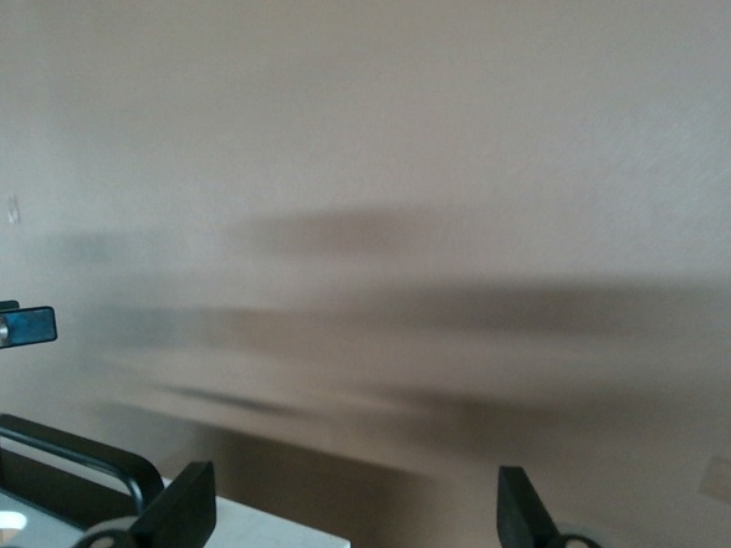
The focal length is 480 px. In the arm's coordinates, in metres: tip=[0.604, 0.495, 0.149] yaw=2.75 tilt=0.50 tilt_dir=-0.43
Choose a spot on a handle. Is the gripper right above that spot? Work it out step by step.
Handle: pixel (91, 452)
Spot straight below the gripper: (488, 374)
Error right in the picture ≈ -0.159 m
Error up in the picture ≈ -0.022 m
Picture right, in the arm's axes = (cos(yaw), sin(yaw)) = (cos(2.75), sin(2.75)) = (-0.924, 0.382)
Picture up, in the arm's axes = (-sin(yaw), cos(yaw)) = (-0.382, -0.924)
Move = error right × picture right + error up × picture up = -0.159 × (-0.924, 0.382) + (-0.022) × (-0.382, -0.924) = (0.155, -0.040) m
Goal = tip + move = (0.604, 0.495) + (0.155, -0.040) = (0.759, 0.455) m
Distance to move = √(0.155² + (-0.040)²) = 0.160 m
Lined up (within 0.02 m)? 0.160 ≥ 0.02, so no
